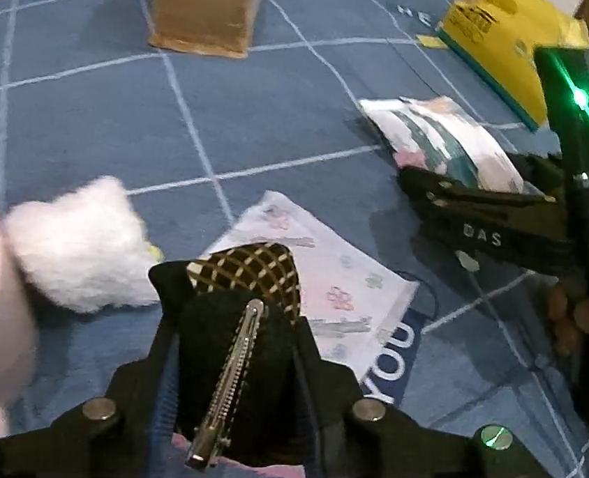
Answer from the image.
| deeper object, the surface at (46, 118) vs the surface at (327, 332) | The surface at (46, 118) |
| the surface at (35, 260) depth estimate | 14.4 cm |
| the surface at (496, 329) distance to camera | 23.6 cm |
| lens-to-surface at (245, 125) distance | 27.5 cm |
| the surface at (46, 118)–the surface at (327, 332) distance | 22.1 cm |
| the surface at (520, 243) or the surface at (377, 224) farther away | The surface at (377, 224) |
